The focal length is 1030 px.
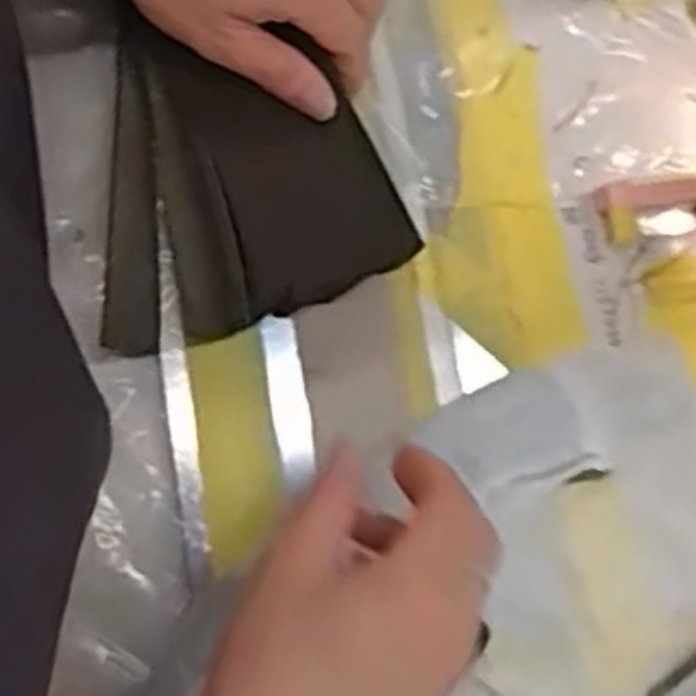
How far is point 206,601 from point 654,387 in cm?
18.5

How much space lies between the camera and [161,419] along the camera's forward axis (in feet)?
1.38

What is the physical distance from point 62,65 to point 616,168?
0.812 feet

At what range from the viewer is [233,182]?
406 mm

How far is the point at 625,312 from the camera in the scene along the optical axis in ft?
1.46

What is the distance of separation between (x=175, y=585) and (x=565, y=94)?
262 mm

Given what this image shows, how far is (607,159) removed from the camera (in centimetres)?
45.2

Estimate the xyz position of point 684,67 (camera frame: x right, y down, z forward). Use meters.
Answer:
(0.147, -0.125, 0.464)

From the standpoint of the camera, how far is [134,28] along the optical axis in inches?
15.39

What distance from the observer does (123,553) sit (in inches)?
16.14

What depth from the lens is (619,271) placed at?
1.465ft

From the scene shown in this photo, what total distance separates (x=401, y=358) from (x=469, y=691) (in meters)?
0.13

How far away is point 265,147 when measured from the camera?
1.325 feet

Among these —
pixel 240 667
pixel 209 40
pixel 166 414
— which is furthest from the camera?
pixel 166 414

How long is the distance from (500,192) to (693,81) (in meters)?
0.10

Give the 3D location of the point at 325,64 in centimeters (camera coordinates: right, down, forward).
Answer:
(-0.9, -11.2, 39.5)

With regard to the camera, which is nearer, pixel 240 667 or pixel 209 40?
pixel 240 667

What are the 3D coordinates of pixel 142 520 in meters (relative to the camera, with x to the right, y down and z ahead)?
(-0.082, 0.067, 0.413)

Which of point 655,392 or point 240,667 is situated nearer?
point 240,667

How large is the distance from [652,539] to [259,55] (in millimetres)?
241

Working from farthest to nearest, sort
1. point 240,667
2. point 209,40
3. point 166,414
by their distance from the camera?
point 166,414, point 209,40, point 240,667

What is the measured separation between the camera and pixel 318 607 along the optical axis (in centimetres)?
31.3
